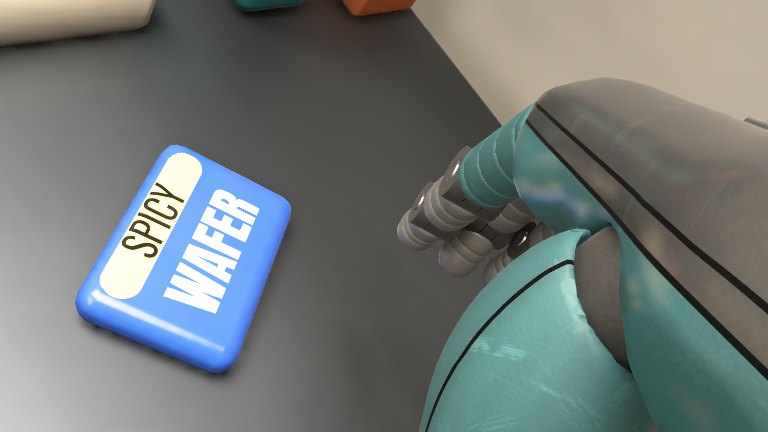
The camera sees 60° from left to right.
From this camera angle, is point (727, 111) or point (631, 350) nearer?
point (631, 350)

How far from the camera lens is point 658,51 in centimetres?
44.2

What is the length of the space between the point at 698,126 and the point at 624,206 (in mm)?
17

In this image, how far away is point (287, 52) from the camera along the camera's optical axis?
39.0cm

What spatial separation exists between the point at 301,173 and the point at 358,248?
50 millimetres

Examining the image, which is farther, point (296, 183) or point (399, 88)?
point (399, 88)

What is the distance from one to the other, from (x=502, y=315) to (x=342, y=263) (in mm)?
240

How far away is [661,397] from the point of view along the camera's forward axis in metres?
0.072

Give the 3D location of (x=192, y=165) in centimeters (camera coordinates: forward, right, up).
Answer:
(29.2, -8.5, 2.2)

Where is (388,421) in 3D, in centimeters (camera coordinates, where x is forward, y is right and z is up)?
(29.5, 0.2, -9.2)

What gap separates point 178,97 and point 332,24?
13.4 centimetres

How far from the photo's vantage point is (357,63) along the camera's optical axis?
16.47 inches

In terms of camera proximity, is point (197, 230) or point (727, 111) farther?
point (727, 111)

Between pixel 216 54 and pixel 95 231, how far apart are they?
5.19 inches

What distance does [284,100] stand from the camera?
36.8cm

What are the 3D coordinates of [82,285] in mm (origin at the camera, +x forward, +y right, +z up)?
(246, -112, -26)

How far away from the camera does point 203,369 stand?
0.259 meters

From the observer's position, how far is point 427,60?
0.460 meters

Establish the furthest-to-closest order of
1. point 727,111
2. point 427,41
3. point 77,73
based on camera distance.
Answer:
point 427,41 > point 727,111 > point 77,73

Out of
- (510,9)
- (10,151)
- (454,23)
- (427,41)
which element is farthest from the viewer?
(454,23)

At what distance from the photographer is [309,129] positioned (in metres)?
0.366

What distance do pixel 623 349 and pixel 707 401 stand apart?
20mm

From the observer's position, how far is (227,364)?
257mm
